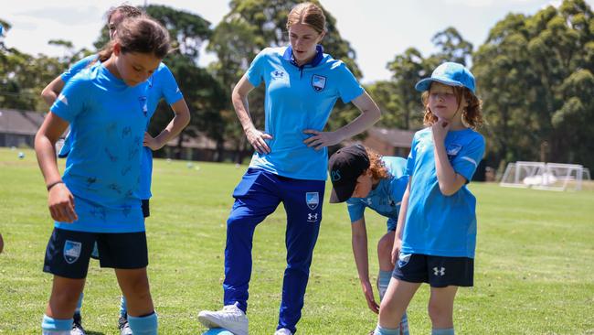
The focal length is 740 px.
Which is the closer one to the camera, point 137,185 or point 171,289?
point 137,185

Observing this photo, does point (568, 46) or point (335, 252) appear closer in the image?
point (335, 252)

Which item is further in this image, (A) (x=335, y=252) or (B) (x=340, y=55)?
(B) (x=340, y=55)

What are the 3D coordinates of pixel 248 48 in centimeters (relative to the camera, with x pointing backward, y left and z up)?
(-7725, 514, 1243)

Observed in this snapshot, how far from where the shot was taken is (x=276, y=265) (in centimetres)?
982

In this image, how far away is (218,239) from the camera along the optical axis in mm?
12516

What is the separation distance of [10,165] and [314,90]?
104ft

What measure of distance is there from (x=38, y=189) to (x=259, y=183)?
16285 millimetres

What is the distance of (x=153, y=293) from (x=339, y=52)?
7041cm

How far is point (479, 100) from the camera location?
476 centimetres

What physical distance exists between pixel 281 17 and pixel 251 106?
12180 millimetres

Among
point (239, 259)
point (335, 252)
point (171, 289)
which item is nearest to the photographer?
point (239, 259)

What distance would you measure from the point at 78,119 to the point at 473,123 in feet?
7.96

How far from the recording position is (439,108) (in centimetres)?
459

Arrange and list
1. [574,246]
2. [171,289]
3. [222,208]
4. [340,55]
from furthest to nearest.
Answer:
[340,55] > [222,208] > [574,246] > [171,289]

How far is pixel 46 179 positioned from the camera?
3633mm

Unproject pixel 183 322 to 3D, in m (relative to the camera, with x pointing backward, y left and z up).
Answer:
(-6.20, 0.96, -1.31)

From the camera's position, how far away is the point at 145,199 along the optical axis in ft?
18.2

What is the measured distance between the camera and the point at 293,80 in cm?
559

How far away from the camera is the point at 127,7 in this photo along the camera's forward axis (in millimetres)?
5340

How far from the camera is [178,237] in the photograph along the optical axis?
12312 millimetres

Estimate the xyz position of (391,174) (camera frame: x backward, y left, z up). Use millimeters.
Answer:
(-5457, -702, -51)

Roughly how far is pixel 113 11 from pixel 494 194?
3514 centimetres
